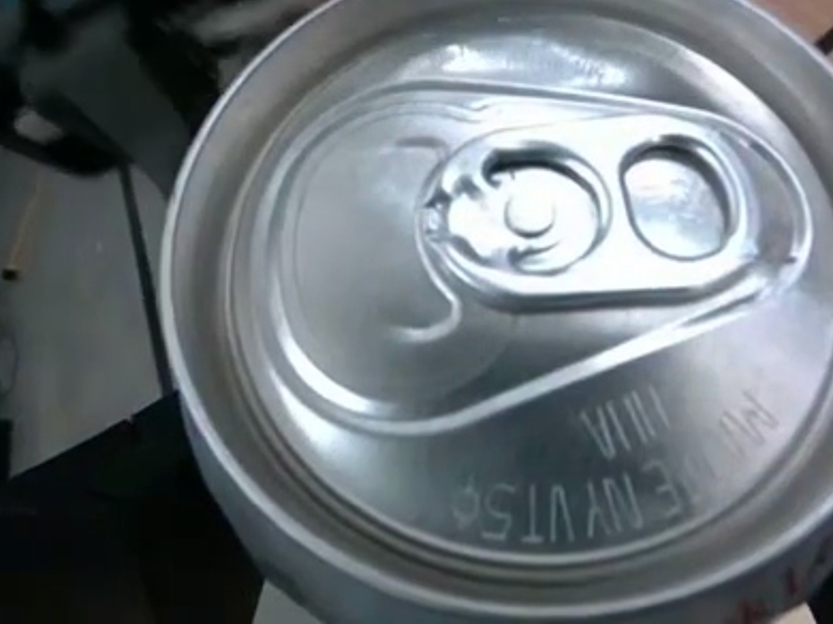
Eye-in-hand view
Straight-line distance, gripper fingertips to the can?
Something like 4.9 centimetres.

